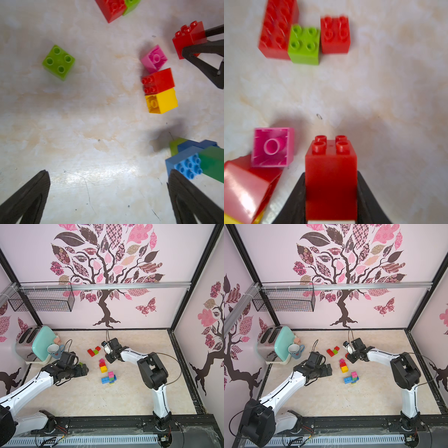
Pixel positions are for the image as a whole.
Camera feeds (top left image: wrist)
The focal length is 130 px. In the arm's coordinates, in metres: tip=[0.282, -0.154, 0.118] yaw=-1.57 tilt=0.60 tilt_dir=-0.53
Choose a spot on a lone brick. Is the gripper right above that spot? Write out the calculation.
Lone brick: pixel (59, 62)
Going straight down, the gripper lands at: (84, 144)
Gap right in the picture ≈ -0.038 m
Gap up in the picture ≈ 0.109 m
Picture right, in the arm's axes = (cos(yaw), sin(yaw)) = (cos(-1.57), sin(-1.57)) = (0.001, -1.000)
Picture up, in the arm's axes = (-sin(yaw), cos(yaw)) = (1.000, 0.001)
Move = gap right × picture right + gap up × picture up = -0.038 × (0.001, -1.000) + 0.109 × (1.000, 0.001) = (0.109, 0.038) m
Target = tip + move = (0.282, -0.154) + (0.109, 0.038) = (0.391, -0.116) m
Length of the move = √(0.109² + 0.038²) = 0.115 m
Lined up (within 0.02 m)? 0.115 ≥ 0.02, so no
